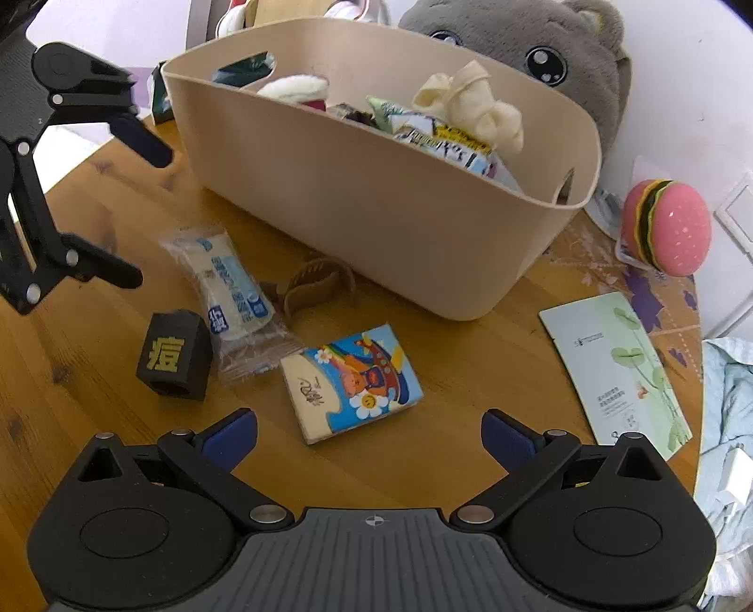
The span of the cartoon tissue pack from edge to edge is 7 cm.
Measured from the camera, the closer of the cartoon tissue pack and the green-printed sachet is the cartoon tissue pack.
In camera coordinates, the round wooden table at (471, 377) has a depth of 22 cm.
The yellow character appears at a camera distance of 16 cm.
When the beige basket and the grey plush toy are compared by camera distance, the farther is the grey plush toy.
